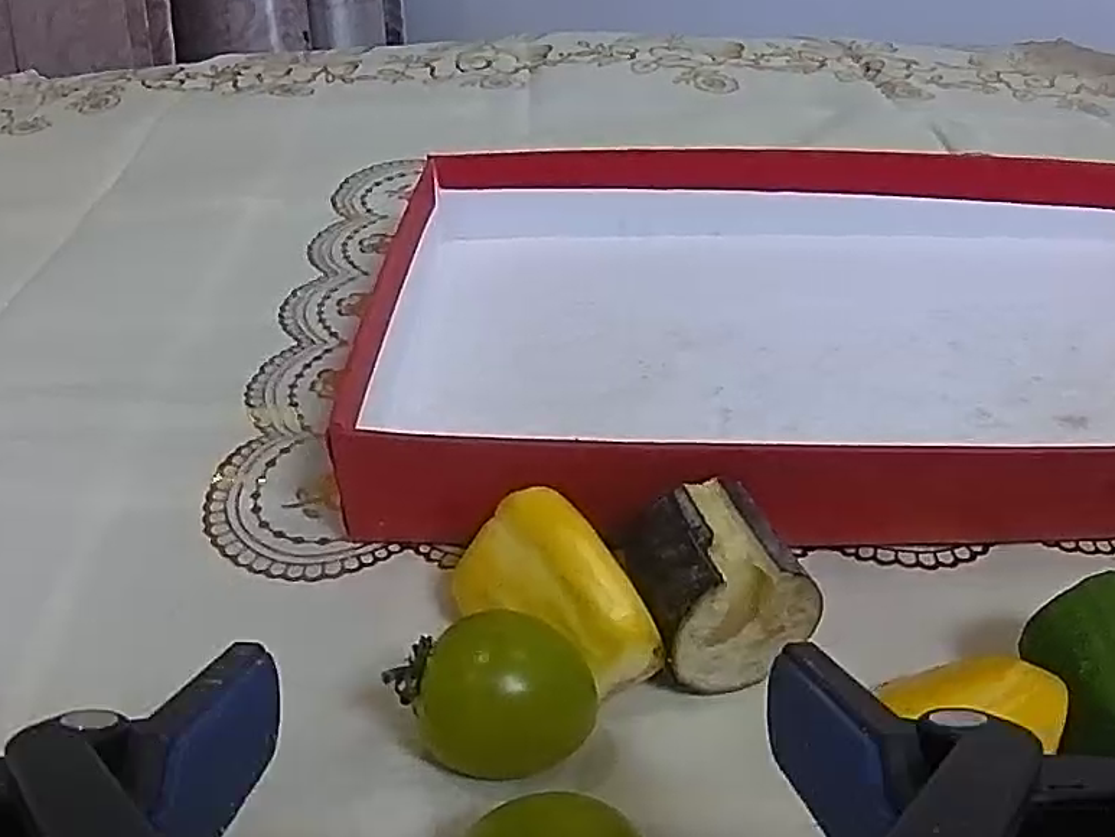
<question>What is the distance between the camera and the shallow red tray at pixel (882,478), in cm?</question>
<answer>Roughly 24.5 cm</answer>
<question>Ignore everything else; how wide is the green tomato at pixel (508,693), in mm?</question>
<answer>Roughly 35 mm</answer>
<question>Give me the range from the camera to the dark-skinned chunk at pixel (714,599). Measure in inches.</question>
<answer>Roughly 8.4 in</answer>
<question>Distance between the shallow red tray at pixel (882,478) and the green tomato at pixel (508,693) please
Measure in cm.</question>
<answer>Roughly 10.6 cm</answer>
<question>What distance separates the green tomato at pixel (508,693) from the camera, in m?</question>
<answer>Roughly 0.196 m</answer>
